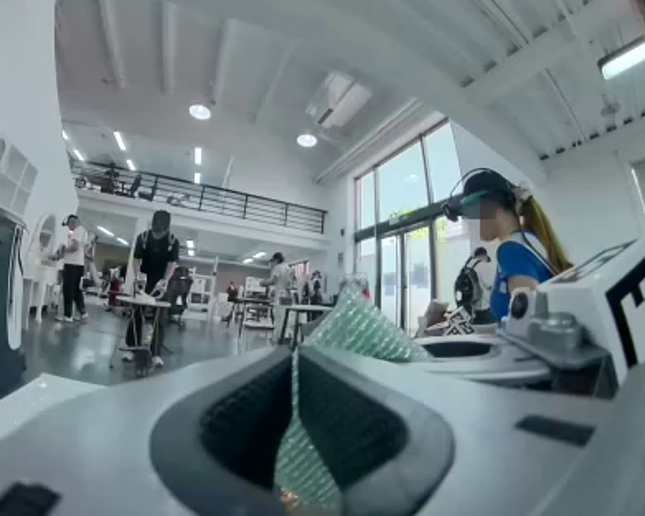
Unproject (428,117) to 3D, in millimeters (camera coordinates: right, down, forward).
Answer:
(2006, -2502, 3974)

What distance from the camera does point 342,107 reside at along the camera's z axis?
4.802 metres

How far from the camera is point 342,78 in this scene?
3.980 m

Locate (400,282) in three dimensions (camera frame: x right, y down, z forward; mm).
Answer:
(1505, 495, 4796)

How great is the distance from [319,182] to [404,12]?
6009mm

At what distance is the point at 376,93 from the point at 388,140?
105.6 centimetres

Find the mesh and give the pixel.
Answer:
(357, 328)

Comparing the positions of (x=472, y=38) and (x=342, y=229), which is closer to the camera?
(x=472, y=38)

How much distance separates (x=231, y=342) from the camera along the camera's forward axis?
3.650m

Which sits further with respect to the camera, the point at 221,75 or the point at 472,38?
the point at 221,75

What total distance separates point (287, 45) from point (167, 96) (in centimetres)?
356.4

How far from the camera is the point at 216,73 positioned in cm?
426.8

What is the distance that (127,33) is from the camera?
9.490 ft

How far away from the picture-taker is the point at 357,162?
584.0cm

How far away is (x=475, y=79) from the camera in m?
1.466

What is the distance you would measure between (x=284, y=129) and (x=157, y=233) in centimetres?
530.5

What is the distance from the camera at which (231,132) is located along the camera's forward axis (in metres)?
5.823
